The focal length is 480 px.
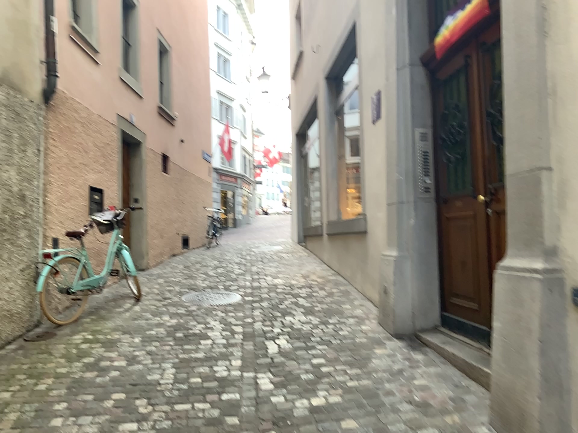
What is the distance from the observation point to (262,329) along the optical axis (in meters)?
4.42

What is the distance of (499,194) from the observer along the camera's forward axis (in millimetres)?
3229

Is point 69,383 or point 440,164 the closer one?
point 69,383

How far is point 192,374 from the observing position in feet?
11.0

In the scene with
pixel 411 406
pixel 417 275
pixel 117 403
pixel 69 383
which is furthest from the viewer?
pixel 417 275

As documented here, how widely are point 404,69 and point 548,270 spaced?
8.35 ft

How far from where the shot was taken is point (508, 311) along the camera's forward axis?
2385 mm

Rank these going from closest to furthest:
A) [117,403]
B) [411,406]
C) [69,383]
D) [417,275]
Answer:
[411,406] → [117,403] → [69,383] → [417,275]

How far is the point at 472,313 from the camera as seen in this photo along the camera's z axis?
3652 mm

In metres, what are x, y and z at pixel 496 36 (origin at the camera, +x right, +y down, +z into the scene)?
(1.45, -1.23, 3.29)

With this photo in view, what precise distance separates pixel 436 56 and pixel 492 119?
0.86 m

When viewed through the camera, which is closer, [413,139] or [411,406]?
[411,406]

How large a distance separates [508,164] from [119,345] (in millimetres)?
3193

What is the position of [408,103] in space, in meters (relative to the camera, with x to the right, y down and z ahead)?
(1.08, -0.98, 4.17)

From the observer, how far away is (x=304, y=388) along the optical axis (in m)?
3.07

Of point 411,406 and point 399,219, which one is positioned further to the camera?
point 399,219

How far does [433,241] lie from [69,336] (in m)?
3.24

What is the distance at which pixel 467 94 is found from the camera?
143 inches

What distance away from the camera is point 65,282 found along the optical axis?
4.50 meters

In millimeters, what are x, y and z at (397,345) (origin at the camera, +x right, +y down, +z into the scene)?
(900, 1022, 3830)

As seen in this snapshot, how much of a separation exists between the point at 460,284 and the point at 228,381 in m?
1.96

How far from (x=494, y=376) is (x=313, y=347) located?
165 centimetres

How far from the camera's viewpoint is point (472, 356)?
10.7 ft
